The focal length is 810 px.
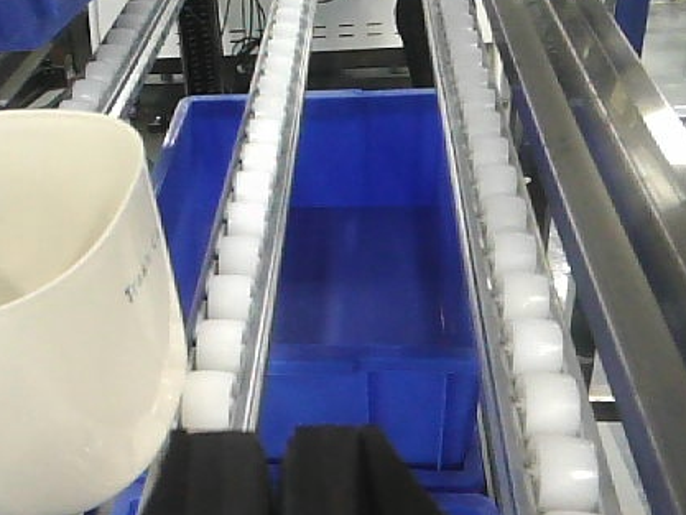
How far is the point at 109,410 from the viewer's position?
0.960ft

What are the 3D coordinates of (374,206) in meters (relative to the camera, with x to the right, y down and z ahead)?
(0.041, -0.067, 1.083)

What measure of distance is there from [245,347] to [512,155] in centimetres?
22.9

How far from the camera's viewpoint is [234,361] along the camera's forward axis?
39.1cm

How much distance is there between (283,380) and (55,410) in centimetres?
43.7

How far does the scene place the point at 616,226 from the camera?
47.9 centimetres

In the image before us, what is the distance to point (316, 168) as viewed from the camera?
3.506ft

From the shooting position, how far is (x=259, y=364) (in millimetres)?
397

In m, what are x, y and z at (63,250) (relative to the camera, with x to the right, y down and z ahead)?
(-0.130, -0.003, 0.373)

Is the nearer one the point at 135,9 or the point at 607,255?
the point at 607,255

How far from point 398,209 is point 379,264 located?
12.1 centimetres

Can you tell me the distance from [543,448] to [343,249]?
2.192 feet

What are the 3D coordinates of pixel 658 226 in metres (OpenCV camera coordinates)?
(0.161, -0.016, 0.438)

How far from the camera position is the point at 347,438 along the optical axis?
10.9 cm

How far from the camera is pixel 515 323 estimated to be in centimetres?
40.5

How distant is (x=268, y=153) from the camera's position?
54.4cm

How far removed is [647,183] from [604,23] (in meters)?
0.264

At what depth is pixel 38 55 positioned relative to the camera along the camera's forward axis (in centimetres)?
66.5

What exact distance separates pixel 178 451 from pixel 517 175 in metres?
0.434

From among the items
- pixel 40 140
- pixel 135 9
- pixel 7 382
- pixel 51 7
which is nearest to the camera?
pixel 7 382

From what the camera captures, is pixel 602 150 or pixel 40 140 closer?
pixel 40 140

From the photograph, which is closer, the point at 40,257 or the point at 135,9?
the point at 40,257

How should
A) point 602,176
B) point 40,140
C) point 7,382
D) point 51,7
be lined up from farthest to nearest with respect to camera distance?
1. point 51,7
2. point 602,176
3. point 40,140
4. point 7,382
